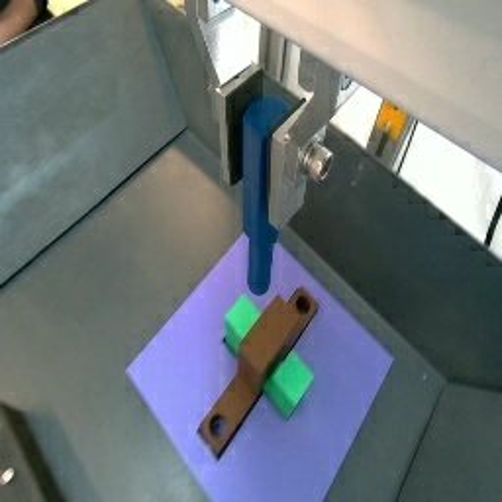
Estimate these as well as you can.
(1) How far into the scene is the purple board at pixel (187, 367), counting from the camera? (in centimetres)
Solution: Around 36.2cm.
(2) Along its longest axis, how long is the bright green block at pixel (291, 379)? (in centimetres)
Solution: Around 4.9cm.
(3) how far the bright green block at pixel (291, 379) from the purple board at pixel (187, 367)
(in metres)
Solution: Around 0.128m.
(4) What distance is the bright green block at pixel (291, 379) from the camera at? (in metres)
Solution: Around 0.307m.
